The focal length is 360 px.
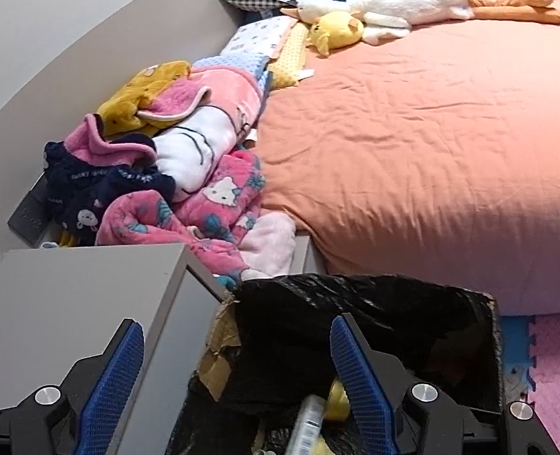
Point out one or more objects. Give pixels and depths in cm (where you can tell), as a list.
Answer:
- cup (338, 400)
- bin (410, 296): 34.9 cm
- box (303, 441): 41.9 cm

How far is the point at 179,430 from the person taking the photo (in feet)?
1.106

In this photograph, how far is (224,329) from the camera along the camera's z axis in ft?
1.403

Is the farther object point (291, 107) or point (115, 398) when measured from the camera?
point (291, 107)

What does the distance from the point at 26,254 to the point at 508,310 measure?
1.043m

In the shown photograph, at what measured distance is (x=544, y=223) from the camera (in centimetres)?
56.1

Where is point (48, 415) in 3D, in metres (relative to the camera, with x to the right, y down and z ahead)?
(-0.051, 0.043, 0.059)

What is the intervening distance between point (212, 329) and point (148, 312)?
10.1cm

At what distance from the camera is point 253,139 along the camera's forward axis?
94.6cm

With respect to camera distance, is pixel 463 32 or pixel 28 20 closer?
pixel 28 20

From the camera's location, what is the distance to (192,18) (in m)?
1.216

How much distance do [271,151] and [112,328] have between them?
66.4 centimetres

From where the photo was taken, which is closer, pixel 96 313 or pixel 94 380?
pixel 94 380

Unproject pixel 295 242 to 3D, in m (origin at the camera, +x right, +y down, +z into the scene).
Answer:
(0.033, 0.031, 0.749)

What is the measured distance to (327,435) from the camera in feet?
1.486

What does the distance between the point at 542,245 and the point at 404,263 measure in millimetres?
313

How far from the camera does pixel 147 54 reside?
986 mm

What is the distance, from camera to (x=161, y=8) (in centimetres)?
104.2
